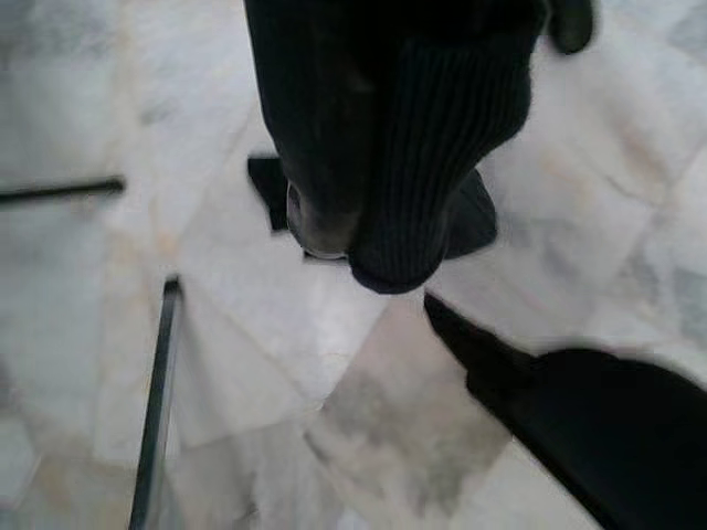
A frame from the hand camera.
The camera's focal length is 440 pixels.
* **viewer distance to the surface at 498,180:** 62.4 cm
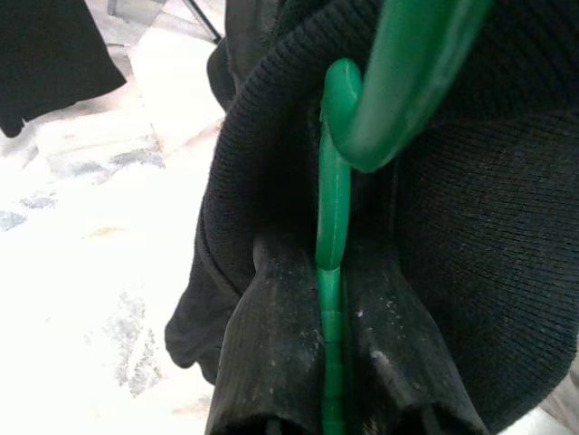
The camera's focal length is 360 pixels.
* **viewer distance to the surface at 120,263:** 83.1 cm
